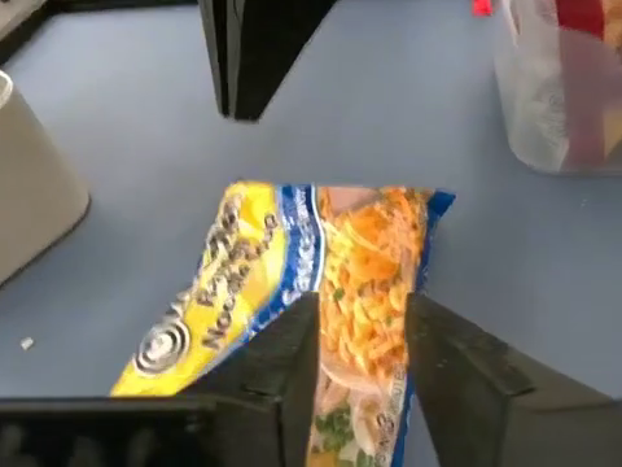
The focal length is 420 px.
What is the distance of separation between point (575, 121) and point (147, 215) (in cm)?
23.5

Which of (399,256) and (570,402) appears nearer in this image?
(570,402)

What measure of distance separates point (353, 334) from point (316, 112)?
0.186 metres

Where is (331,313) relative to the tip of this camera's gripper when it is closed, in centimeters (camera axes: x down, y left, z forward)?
(0.8, 0.7, 4.0)

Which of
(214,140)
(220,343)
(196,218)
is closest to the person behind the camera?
(220,343)

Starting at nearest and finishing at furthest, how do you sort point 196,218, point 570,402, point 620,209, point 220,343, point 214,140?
point 570,402, point 220,343, point 620,209, point 196,218, point 214,140

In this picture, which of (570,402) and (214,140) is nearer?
(570,402)

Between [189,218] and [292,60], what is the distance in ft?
0.403

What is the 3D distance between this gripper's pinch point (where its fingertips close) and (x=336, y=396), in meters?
0.039

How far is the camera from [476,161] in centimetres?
23.6

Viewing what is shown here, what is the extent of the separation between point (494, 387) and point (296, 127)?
0.794 feet

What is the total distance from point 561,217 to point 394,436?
14.4 centimetres

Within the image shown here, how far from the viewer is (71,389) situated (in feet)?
0.634

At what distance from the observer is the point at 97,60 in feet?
1.268

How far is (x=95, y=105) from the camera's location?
341 mm

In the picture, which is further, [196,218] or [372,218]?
[196,218]

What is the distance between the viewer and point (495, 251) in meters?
0.199

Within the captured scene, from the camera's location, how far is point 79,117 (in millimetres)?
334

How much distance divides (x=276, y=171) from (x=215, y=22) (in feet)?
0.394

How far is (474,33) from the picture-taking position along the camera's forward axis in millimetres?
313

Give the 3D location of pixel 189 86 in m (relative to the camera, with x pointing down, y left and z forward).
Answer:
(-0.116, 0.095, 0.334)

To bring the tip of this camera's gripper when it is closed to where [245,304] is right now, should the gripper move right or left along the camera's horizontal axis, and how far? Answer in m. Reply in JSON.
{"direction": "left", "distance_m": 0.039}

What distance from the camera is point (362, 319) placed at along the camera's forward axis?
146 mm

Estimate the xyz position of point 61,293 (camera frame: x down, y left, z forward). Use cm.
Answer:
(3.3, 13.5, 22.9)

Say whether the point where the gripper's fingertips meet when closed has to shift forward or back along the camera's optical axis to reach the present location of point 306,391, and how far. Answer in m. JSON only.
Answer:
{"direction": "back", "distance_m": 0.027}

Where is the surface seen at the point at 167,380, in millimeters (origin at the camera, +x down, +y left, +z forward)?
(52, 50, 148)

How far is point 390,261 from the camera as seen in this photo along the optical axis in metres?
0.159
